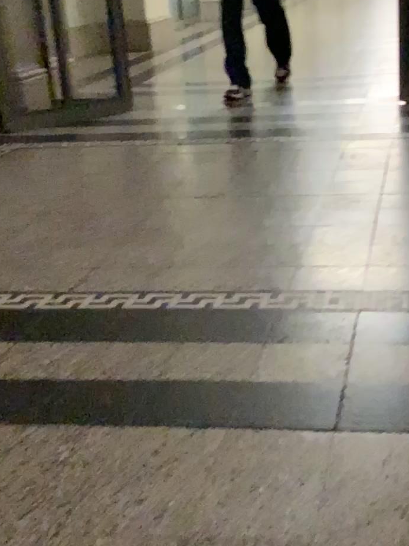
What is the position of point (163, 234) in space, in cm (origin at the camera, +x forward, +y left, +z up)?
(303, 13, 12)

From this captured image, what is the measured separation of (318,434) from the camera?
1720 millimetres

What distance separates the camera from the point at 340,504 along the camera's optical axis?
1489mm

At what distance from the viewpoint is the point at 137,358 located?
2.12 metres

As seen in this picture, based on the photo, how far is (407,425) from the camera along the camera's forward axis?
67.7 inches

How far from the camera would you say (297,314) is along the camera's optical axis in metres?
2.28

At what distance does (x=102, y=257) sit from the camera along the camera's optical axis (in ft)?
9.40

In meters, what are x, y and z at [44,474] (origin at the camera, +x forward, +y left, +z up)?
(1.67, 0.28, -0.35)

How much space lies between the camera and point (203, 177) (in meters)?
3.73

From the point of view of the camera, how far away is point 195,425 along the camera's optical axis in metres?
1.80

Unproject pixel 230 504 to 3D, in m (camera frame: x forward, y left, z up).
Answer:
(1.52, -0.04, -0.37)

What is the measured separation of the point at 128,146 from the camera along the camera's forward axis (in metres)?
4.49
